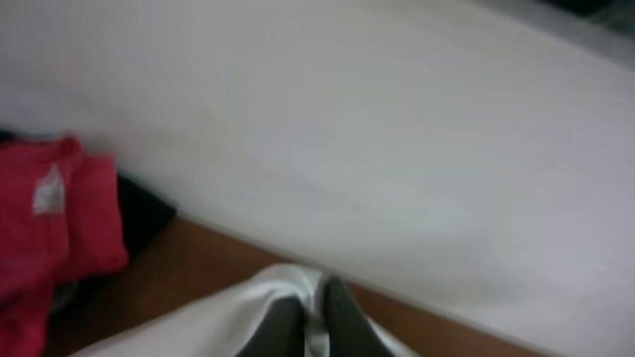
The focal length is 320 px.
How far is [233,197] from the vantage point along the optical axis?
0.45m

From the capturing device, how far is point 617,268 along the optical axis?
401mm

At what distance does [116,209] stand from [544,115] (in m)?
0.47

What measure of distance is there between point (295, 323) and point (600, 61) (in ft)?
1.20

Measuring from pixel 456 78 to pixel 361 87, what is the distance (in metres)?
0.09

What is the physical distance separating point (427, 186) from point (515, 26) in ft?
0.61

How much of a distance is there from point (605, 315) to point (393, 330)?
0.30m

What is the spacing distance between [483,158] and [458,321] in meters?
0.28

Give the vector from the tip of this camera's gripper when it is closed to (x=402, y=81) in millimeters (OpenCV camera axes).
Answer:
(86, -134, 233)

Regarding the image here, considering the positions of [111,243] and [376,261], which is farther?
[376,261]

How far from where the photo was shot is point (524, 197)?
373mm

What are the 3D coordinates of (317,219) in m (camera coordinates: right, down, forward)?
(-0.001, 0.055, 0.448)

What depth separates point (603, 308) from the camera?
441 millimetres

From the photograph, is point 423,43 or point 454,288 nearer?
point 423,43

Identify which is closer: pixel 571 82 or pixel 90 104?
pixel 571 82

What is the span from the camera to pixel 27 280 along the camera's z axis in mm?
270

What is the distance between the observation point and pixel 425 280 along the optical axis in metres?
0.47

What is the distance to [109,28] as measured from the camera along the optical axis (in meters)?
0.35

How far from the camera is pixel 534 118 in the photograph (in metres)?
0.32

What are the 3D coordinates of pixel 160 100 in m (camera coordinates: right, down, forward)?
(-0.192, -0.096, 0.389)

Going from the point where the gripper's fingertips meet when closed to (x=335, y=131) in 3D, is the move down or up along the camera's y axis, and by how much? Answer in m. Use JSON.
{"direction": "up", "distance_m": 0.089}

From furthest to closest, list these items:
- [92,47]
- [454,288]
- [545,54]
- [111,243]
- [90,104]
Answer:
[454,288]
[90,104]
[92,47]
[111,243]
[545,54]

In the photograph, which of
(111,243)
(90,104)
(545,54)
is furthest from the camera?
(90,104)

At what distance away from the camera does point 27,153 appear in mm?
368

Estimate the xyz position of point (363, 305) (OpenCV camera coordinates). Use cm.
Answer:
(6.4, 18.0, 45.9)

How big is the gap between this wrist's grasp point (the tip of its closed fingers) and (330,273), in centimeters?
40.5

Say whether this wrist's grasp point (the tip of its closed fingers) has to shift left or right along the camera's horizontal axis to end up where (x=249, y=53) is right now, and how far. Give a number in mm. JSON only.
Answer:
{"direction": "left", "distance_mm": 72}
